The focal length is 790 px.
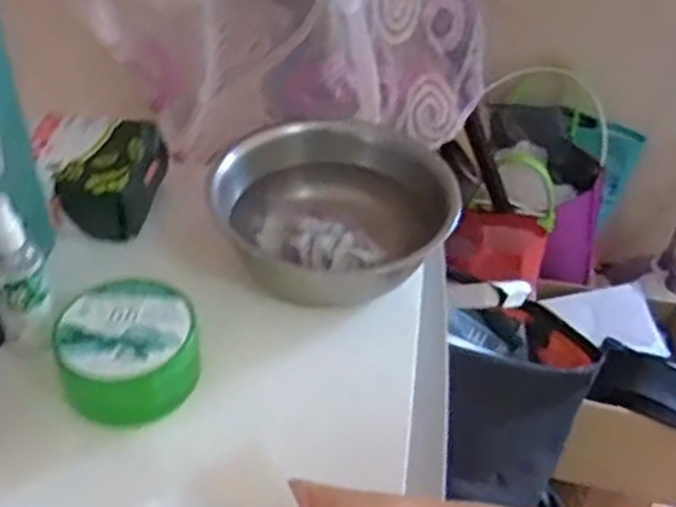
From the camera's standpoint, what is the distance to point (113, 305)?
567mm

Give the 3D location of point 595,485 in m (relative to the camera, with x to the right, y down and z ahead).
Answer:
(0.434, 0.389, 1.351)

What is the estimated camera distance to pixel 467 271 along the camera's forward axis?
4.024 feet

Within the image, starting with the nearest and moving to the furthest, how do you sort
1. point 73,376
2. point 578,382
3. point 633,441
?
1. point 73,376
2. point 578,382
3. point 633,441

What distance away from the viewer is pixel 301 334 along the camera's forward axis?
0.715 m

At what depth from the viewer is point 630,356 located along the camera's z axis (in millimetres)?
1400

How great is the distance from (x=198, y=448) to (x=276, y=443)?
7.0 cm

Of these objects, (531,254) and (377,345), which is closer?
(377,345)

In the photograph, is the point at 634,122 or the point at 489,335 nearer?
the point at 489,335

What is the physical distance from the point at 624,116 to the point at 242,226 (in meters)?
1.223

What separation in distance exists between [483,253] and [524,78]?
513 millimetres

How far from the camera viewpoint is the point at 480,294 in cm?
104.7

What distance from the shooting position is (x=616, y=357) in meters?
1.392

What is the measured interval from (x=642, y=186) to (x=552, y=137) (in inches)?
8.99

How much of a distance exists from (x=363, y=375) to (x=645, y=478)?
0.825 meters

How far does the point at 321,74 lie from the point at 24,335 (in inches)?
12.36

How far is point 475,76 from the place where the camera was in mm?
1022

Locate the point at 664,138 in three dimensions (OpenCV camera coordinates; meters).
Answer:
(0.692, -0.245, 1.659)

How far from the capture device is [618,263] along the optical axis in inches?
70.50

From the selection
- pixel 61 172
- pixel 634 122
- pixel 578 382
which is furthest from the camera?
pixel 634 122

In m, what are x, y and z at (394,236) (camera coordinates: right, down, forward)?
(0.052, -0.016, 0.720)

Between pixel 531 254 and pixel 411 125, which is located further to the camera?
pixel 531 254

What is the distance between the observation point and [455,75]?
99.1 cm
